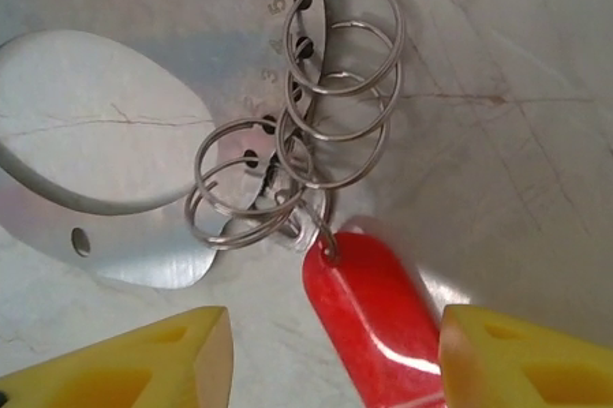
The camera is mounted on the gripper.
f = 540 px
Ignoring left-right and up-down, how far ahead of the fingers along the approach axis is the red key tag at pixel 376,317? 10 millimetres.
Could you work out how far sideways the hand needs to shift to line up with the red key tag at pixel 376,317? Right: 8 millimetres.
